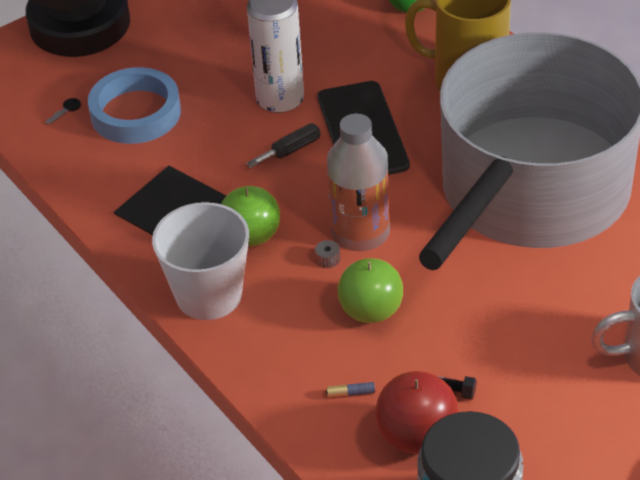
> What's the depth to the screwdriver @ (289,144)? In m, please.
1.77 meters
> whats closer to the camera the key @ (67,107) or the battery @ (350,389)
The battery
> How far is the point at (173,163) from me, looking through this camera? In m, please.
1.78 meters
